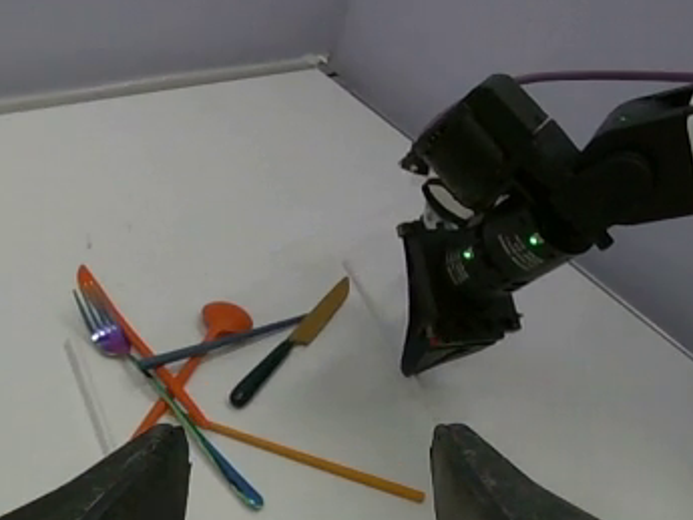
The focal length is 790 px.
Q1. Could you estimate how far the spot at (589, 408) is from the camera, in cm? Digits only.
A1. 68.3

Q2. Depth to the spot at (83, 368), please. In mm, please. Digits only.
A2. 536

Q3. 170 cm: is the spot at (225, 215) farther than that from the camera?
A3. No

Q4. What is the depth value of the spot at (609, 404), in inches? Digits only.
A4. 27.4

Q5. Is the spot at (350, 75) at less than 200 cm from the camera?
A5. Yes

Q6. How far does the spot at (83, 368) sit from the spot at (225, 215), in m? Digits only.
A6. 0.235

